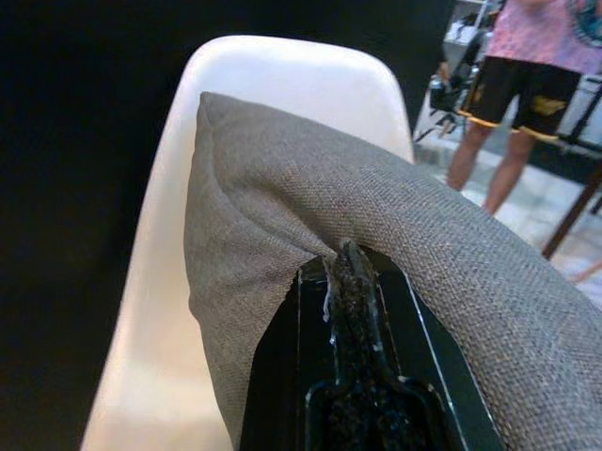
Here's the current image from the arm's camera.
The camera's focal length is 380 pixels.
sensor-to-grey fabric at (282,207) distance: 0.14 m
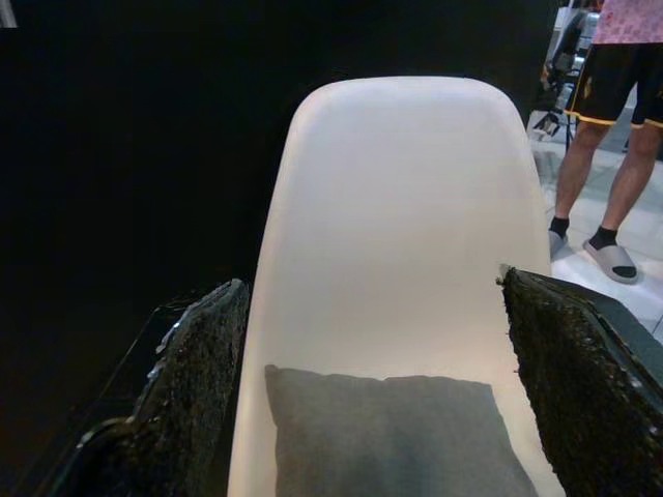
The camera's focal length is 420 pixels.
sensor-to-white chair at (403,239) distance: 0.49 m
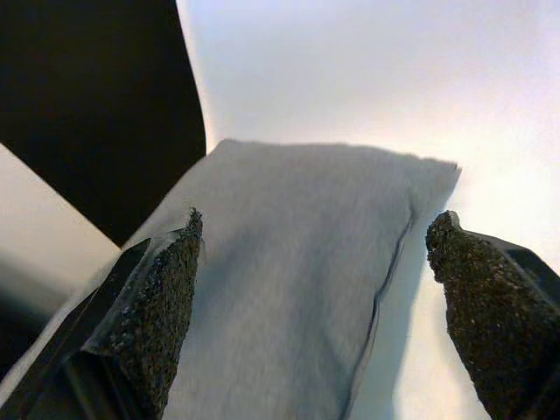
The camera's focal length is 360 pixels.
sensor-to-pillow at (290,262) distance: 0.25 m
